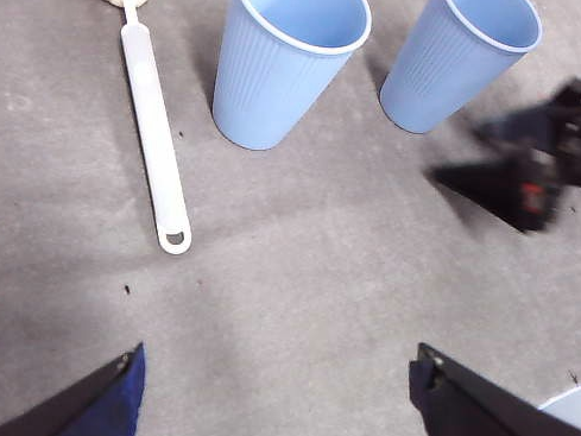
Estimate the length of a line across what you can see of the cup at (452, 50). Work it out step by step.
True size ≈ 6.8 cm
Endpoints: (421, 13), (483, 88)
Apparent size = √((483 - 421)² + (88 - 13)²) = 97 px
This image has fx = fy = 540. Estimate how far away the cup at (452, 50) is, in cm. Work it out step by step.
Distance from the camera = focal length · true size / apparent size = 540 · 6.8 / 97 = 37.9 cm
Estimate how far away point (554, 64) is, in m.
0.56
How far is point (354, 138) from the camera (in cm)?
41.9
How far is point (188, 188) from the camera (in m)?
0.35
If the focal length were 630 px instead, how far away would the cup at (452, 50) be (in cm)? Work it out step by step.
Distance from the camera = focal length · true size / apparent size = 630 · 6.8 / 97 = 44.2 cm
